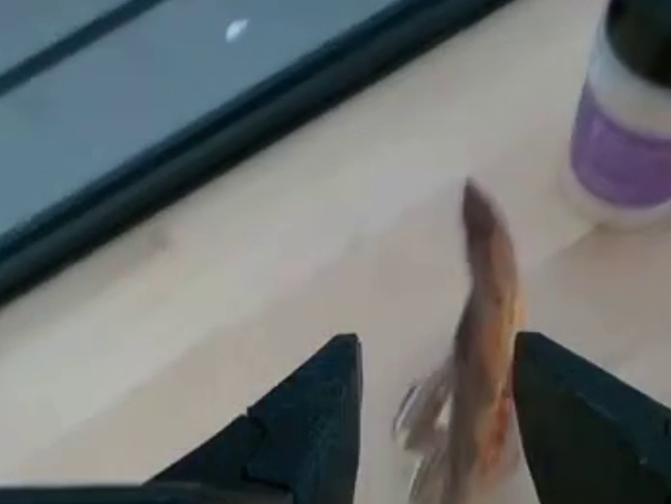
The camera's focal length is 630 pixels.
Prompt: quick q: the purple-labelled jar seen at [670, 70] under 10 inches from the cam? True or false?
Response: true

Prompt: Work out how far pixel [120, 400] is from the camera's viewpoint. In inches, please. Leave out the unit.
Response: 10.0

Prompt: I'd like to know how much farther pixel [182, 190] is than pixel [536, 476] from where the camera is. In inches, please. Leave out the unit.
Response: 7.4

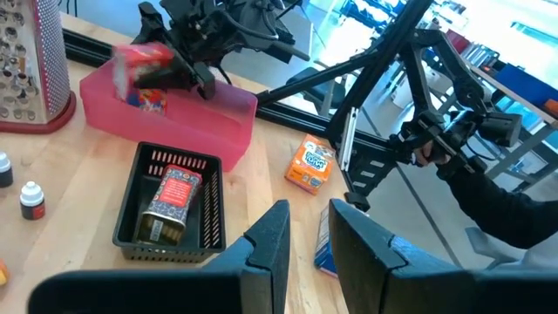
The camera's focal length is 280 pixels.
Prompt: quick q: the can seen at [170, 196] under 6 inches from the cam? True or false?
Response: false

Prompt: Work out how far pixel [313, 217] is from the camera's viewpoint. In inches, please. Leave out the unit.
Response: 19.2

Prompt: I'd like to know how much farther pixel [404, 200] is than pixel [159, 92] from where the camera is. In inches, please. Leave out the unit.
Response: 74.4

